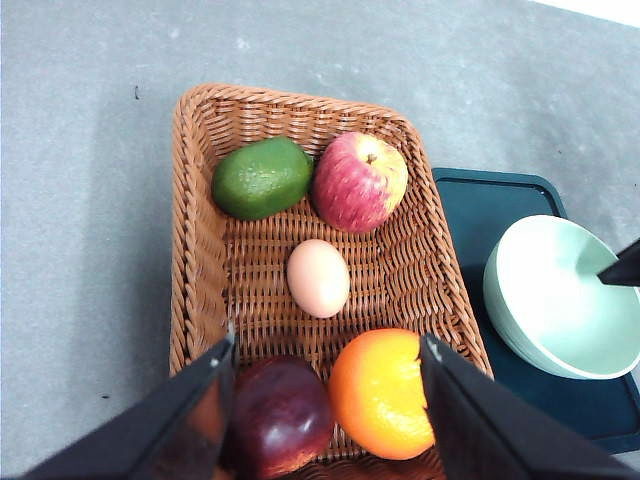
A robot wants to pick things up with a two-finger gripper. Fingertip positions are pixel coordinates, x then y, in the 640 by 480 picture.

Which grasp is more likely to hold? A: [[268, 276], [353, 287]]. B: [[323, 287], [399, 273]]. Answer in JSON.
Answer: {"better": "A", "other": "finger_hits_object"}

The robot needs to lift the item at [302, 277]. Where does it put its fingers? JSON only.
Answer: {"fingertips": [[258, 281], [361, 292]]}

